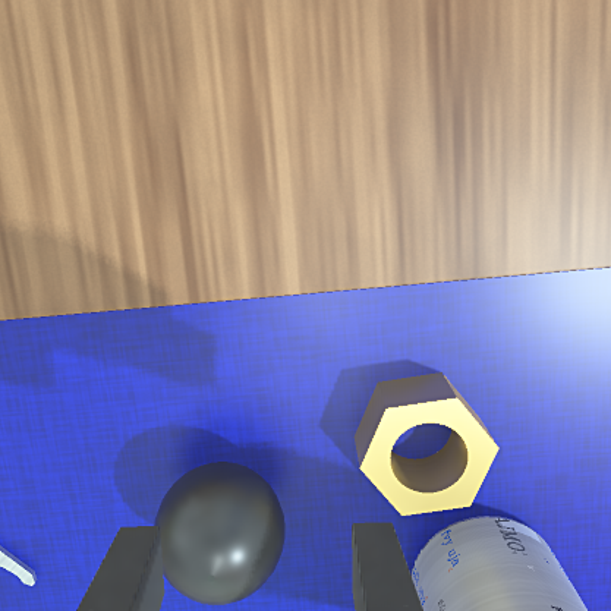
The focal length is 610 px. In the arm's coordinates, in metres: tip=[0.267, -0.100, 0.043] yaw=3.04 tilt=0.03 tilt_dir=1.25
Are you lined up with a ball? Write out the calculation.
Ball: at (220, 532)
Spot straight below the gripper: (270, 407)
Gap right in the image ~ -0.014 m
Gap up in the image ~ -0.021 m
Image right, in the arm's axes = (cos(yaw), sin(yaw)) = (cos(3.04), sin(3.04)) = (-0.995, 0.101)
Image up, in the arm's axes = (-sin(yaw), cos(yaw)) = (-0.101, -0.995)
Move = gap right * image right + gap up * image up = -0.014 * (-0.995, 0.101) + (-0.021) * (-0.101, -0.995) = (0.016, 0.019) m
New position = tip + move = (0.267, -0.100) + (0.016, 0.019) = (0.283, -0.081) m
Length of the move = sqrt(0.016**2 + 0.019**2) = 0.025 m
Lined up (within 0.02 m)? 0.025 >= 0.02, so no
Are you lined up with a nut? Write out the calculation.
Nut: at (437, 471)
Spot straight below the gripper: (270, 407)
Gap right in the image ~ 0.056 m
Gap up in the image ~ -0.018 m
Image right, in the arm's axes = (cos(yaw), sin(yaw)) = (cos(3.04), sin(3.04)) = (-0.995, 0.101)
Image up, in the arm's axes = (-sin(yaw), cos(yaw)) = (-0.101, -0.995)
Move = gap right * image right + gap up * image up = 0.056 * (-0.995, 0.101) + (-0.018) * (-0.101, -0.995) = (-0.054, 0.024) m
New position = tip + move = (0.267, -0.100) + (-0.054, 0.024) = (0.213, -0.076) m
Length of the move = sqrt((-0.054)**2 + 0.024**2) = 0.059 m
Lined up (within 0.02 m)? 0.059 >= 0.02, so no
